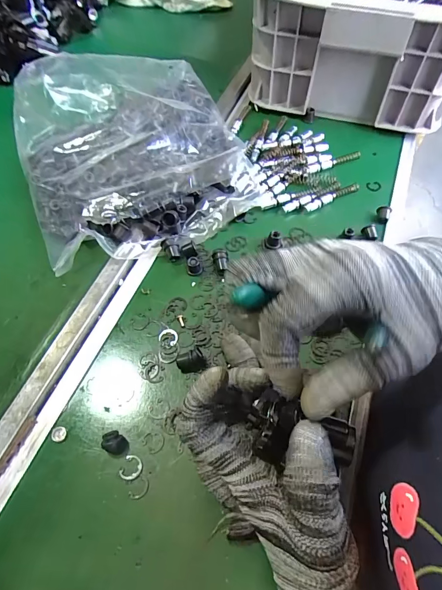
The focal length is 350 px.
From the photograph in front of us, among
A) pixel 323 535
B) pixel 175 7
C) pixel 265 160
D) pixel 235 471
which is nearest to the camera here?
pixel 323 535

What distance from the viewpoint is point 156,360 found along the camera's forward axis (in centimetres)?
33.7

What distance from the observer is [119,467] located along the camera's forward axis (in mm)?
285

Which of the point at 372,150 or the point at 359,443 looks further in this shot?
the point at 372,150

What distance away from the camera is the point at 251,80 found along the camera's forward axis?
0.54m

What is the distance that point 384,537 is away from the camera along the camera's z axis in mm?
186

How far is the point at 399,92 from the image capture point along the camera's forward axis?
47.1 cm

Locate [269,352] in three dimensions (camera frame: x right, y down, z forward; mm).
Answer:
(25, 30, 175)

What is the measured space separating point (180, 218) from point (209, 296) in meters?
0.10

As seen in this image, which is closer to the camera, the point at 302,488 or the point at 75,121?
the point at 302,488

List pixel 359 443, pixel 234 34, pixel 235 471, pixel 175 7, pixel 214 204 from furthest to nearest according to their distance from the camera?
pixel 234 34
pixel 175 7
pixel 214 204
pixel 359 443
pixel 235 471

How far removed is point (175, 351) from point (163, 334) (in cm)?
2.2

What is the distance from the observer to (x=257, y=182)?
0.45m

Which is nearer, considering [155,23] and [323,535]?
[323,535]

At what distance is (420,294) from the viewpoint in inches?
6.63

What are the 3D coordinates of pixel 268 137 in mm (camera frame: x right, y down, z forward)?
(67, -217, 491)

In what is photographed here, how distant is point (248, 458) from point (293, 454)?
0.114ft

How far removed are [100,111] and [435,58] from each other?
1.325 feet

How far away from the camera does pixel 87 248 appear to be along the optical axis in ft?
1.27

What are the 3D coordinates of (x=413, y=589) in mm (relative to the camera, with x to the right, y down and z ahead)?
(92, 141, 154)

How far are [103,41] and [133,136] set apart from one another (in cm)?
28.5

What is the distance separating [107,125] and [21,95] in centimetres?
12.0

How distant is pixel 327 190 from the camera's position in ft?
1.50
